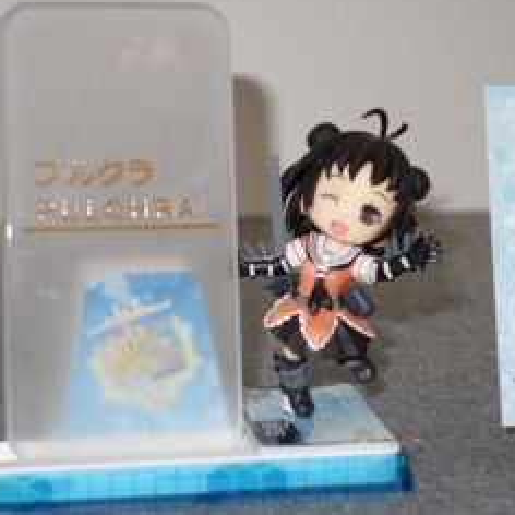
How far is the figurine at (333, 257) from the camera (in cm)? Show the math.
Endpoints: (406, 124), (274, 368)
True span ≈ 7.4 cm
Apparent span = √((406 - 274)² + (368 - 124)²) = 277 px
Focal length ≈ 2080 px
Distance from the camera = focal length × true span / apparent span = 2080 × 7.4 / 277 = 55.6 cm
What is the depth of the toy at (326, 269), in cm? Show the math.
Endpoints: (408, 126), (275, 370)
True span ≈ 7.5 cm
Apparent span = √((408 - 275)² + (370 - 126)²) = 278 px
Distance from the camera = focal length × true span / apparent span = 2080 × 7.5 / 278 = 56.1 cm
